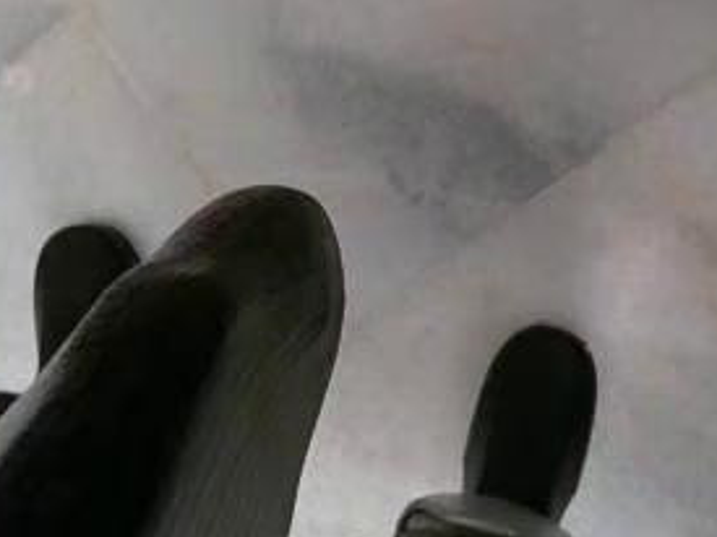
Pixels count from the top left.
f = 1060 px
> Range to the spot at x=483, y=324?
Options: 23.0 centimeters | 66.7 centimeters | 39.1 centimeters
66.7 centimeters
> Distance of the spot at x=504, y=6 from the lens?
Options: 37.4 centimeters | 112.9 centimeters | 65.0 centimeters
65.0 centimeters
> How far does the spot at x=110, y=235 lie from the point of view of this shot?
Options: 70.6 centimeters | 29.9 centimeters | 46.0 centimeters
70.6 centimeters
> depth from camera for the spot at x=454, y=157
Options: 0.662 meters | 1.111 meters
0.662 meters
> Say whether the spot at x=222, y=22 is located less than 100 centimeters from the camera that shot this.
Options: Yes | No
Yes
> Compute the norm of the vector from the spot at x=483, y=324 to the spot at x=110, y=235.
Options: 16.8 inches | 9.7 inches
9.7 inches
